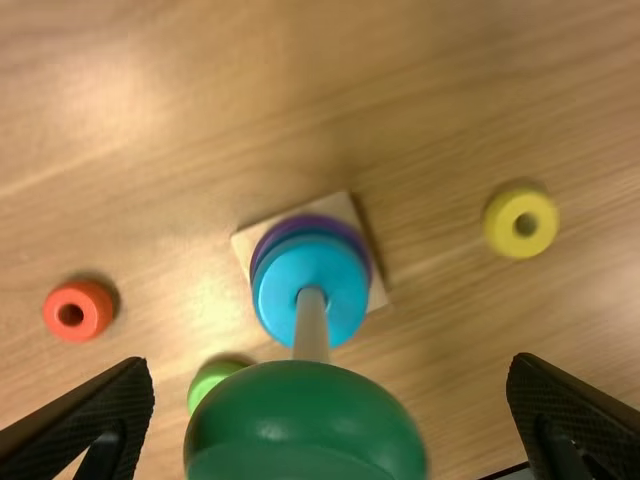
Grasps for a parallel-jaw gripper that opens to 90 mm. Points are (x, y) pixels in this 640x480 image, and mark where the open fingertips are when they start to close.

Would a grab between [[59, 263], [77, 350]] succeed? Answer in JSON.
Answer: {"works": true}

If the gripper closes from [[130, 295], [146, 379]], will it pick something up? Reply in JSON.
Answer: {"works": false, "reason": "misses"}

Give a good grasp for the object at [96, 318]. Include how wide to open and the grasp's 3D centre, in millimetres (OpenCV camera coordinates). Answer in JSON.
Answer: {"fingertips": [[58, 268], [112, 343]], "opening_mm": 65, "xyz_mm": [-170, 49, 277]}

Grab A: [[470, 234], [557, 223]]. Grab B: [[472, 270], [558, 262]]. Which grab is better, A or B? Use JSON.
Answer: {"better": "A", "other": "slips"}

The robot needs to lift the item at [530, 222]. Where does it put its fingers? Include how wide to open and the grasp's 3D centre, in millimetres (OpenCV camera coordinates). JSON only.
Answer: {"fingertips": [[499, 267], [527, 174]], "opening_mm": 69, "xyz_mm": [136, -12, 279]}

